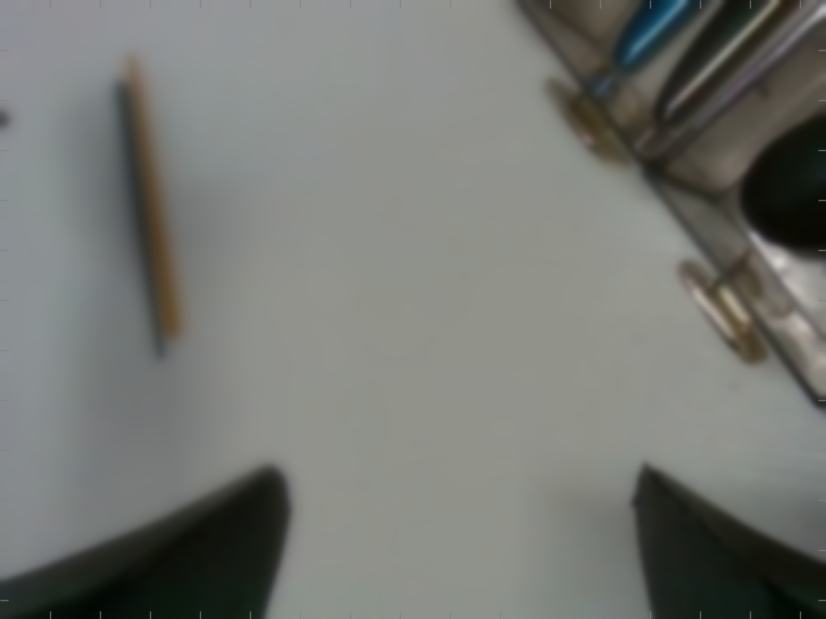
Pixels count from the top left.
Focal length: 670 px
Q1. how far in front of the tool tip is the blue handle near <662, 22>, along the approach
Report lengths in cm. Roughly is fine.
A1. 17 centimetres

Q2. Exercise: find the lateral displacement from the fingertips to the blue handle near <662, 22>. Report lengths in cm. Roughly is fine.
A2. 7 centimetres to the right

